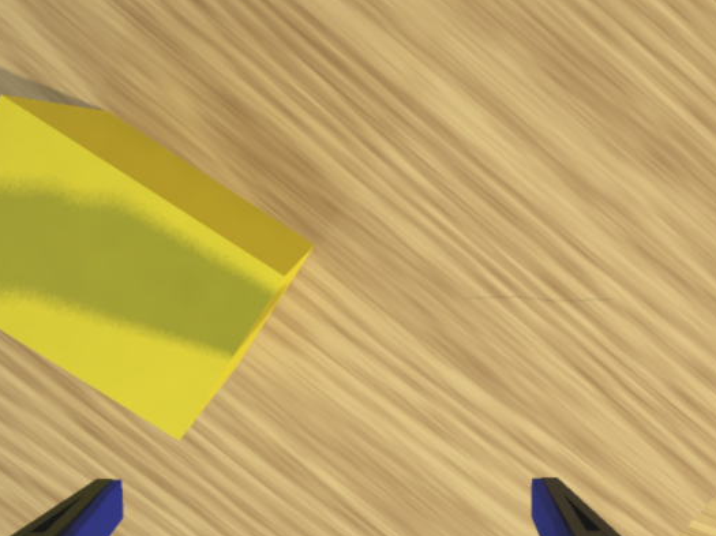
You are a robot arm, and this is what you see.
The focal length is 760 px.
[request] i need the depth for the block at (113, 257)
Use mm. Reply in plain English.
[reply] From the lens, the block at (113, 257) is about 165 mm away.
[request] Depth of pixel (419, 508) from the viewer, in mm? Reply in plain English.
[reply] The picture puts pixel (419, 508) at a depth of 232 mm.
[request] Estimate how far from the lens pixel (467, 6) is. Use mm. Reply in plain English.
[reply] From the lens, pixel (467, 6) is about 210 mm away.
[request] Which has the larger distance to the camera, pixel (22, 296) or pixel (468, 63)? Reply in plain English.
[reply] For pixel (22, 296) versus pixel (468, 63), the deeper object is pixel (468, 63).
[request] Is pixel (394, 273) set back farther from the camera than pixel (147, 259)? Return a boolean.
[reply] True
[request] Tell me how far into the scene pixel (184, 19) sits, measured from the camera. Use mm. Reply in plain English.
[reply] Looking through the camera, pixel (184, 19) is about 215 mm away.
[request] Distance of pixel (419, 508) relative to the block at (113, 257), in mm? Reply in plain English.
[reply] The segment joining the block at (113, 257) and pixel (419, 508) has a length of 124 mm.
